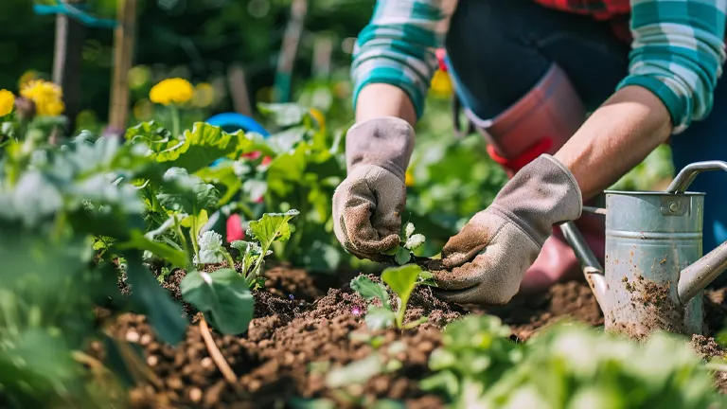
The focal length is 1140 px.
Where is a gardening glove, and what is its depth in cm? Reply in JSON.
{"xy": [507, 234], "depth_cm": 120.7}
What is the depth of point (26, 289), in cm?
92.0
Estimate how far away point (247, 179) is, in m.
1.491
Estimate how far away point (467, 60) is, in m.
1.600
